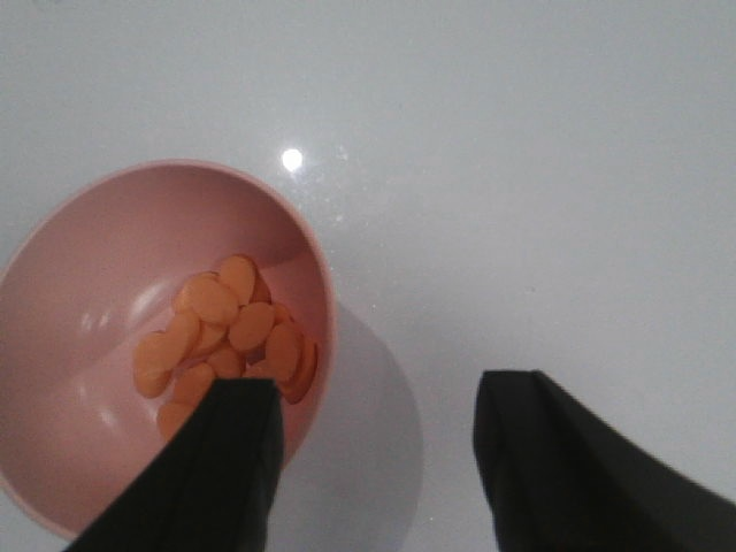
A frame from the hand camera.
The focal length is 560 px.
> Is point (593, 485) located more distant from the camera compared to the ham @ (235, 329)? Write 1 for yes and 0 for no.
0
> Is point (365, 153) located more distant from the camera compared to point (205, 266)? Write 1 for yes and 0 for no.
1
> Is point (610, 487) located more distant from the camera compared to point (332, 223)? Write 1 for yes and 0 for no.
0
